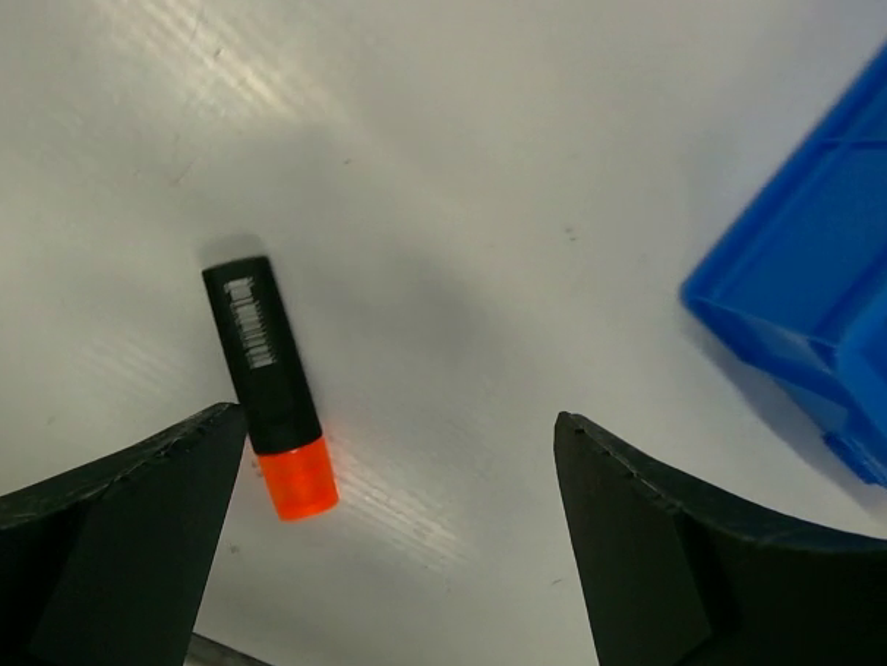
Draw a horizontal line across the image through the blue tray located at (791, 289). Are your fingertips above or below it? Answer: below
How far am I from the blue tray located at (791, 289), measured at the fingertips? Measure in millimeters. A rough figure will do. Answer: approx. 161 millimeters
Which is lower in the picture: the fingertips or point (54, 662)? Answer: point (54, 662)
